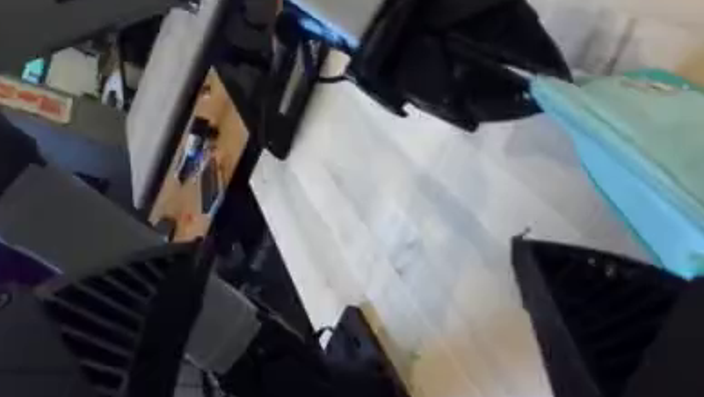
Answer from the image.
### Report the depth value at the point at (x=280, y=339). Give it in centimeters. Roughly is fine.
50

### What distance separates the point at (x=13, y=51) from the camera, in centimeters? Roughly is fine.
40

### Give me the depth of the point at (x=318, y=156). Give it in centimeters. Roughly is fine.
84

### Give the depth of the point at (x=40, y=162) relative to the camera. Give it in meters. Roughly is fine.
0.41

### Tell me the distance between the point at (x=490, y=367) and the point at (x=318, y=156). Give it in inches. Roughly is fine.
17

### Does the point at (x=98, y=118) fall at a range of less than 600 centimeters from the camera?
yes

